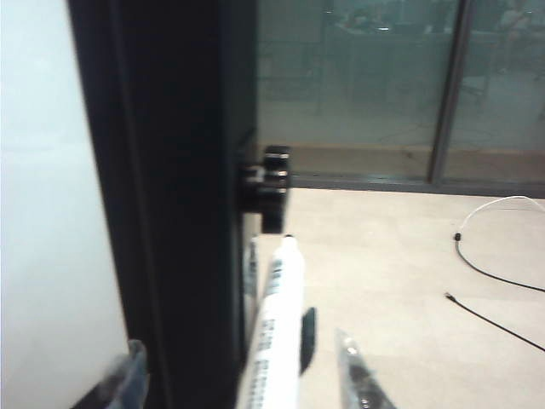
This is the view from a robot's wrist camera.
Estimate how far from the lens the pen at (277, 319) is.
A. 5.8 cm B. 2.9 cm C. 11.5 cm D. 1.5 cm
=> C. 11.5 cm
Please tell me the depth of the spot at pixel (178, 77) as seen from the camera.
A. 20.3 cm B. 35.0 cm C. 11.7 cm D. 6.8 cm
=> D. 6.8 cm
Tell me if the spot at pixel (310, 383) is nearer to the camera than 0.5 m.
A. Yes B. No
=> B. No
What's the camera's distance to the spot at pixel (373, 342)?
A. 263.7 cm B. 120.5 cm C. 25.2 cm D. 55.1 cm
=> B. 120.5 cm
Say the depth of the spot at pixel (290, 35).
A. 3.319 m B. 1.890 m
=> B. 1.890 m
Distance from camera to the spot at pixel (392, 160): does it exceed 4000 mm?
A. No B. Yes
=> A. No
